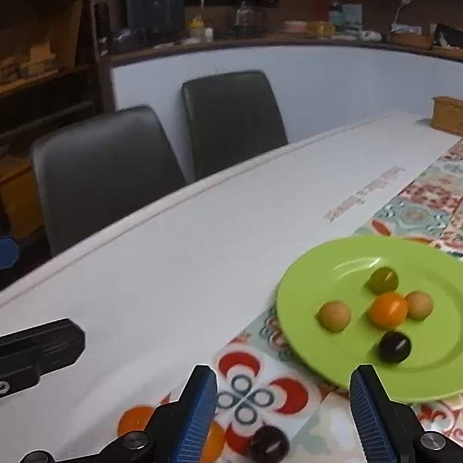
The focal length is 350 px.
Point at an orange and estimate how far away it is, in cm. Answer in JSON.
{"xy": [387, 312], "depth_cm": 29.2}
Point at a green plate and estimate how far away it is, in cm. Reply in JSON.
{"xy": [457, 342], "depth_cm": 28.7}
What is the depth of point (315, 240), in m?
0.433
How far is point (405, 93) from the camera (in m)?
1.747
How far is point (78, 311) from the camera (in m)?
0.337
